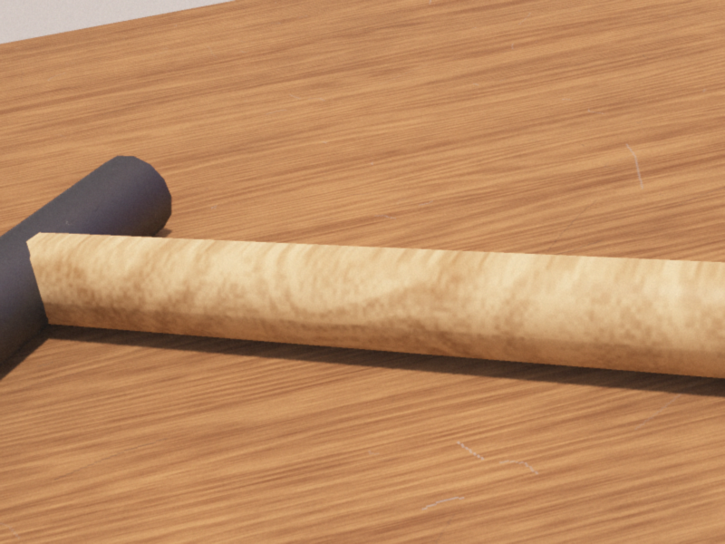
Quick one: depth of the spot at pixel (x=317, y=326)? Use centimeters. Round it. Spell it out. twenty-eight centimetres
distance camera the spot at pixel (x=88, y=101)
Use centimeters. Round it. Spell it out. fifty-one centimetres
The spot at pixel (x=648, y=326) or the spot at pixel (x=397, y=241), which one's closer? the spot at pixel (x=648, y=326)
